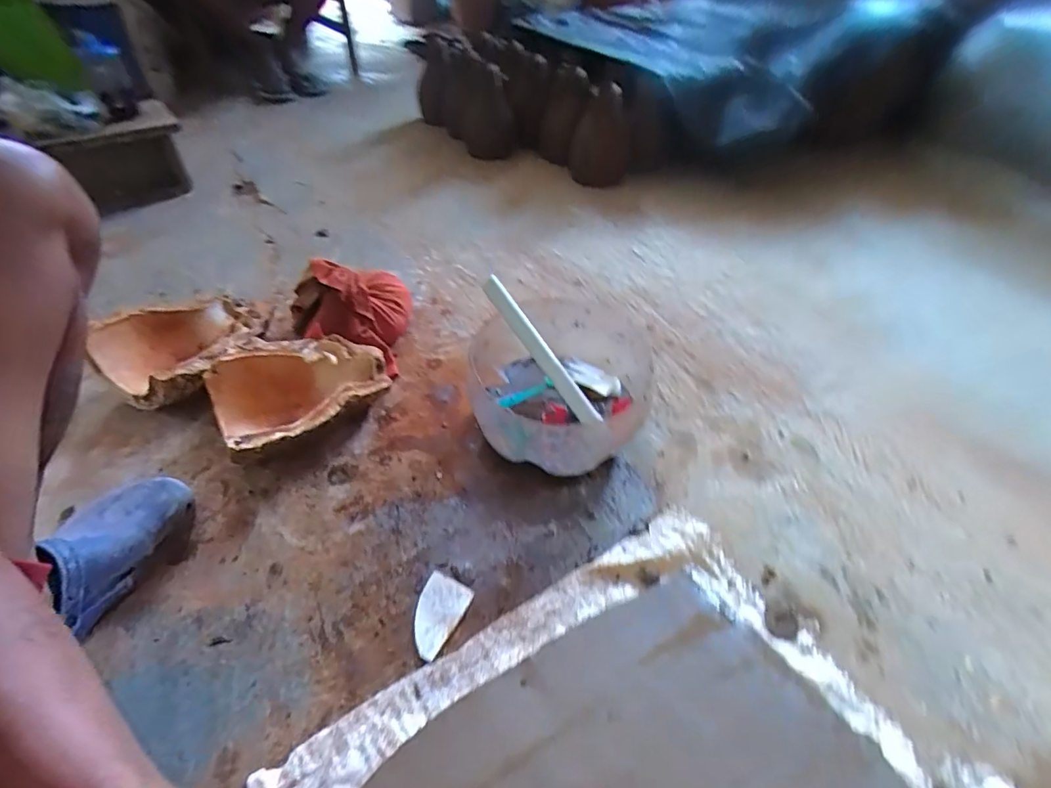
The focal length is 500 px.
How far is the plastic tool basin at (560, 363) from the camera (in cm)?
68.7
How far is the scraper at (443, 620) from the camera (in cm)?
54.9
